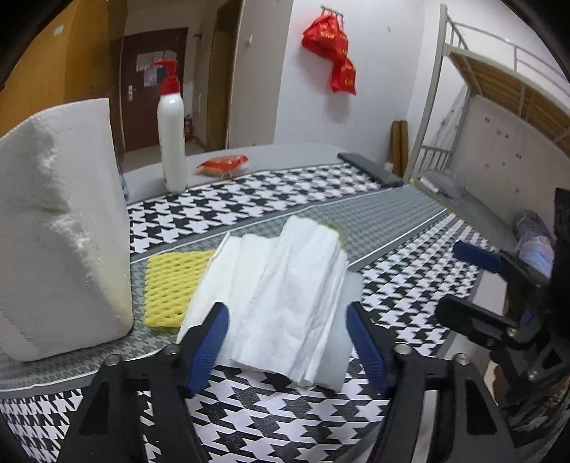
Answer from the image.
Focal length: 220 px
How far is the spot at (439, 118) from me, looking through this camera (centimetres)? About 150.7 cm.
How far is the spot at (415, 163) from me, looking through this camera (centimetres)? About 119.3 cm.
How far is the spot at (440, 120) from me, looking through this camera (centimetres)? About 150.8 cm.
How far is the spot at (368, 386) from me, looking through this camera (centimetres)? About 12.6 cm.
